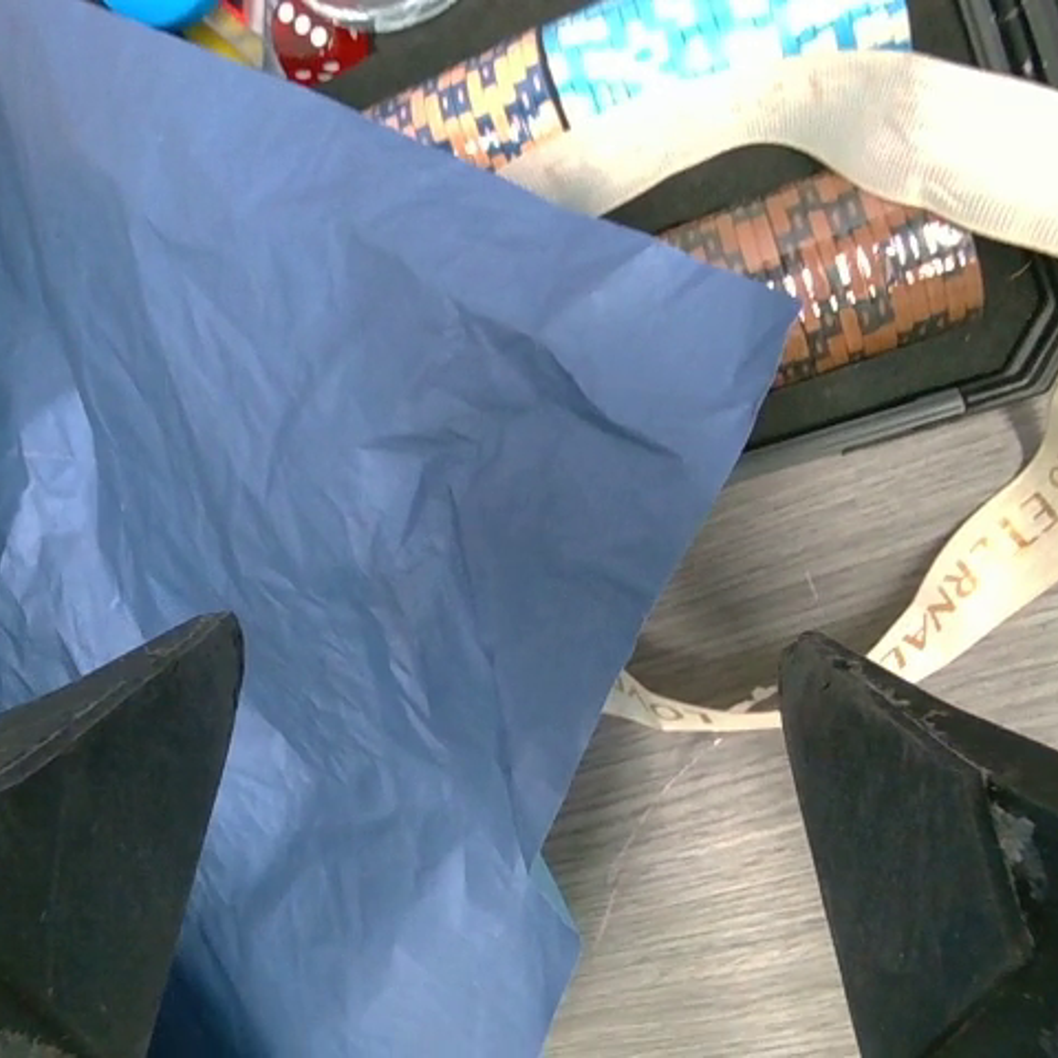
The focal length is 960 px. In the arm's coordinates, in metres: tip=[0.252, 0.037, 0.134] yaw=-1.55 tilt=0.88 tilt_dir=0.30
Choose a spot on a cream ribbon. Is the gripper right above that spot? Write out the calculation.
Cream ribbon: at (948, 137)
Where the gripper would land: (567, 612)
Offset right in the image ≈ 0.067 m
Offset up in the image ≈ 0.086 m
Image right, in the arm's axes = (cos(yaw), sin(yaw)) = (cos(-1.55), sin(-1.55)) = (0.021, -1.000)
Image up, in the arm's axes = (-sin(yaw), cos(yaw)) = (1.000, 0.021)
Move = offset right × image right + offset up × image up = 0.067 × (0.021, -1.000) + 0.086 × (1.000, 0.021) = (0.087, -0.065) m
Target = tip + move = (0.252, 0.037) + (0.087, -0.065) = (0.339, -0.028) m
Distance to move = √(0.087² + (-0.065)²) = 0.109 m
Lined up (within 0.02 m)? 0.109 ≥ 0.02, so no
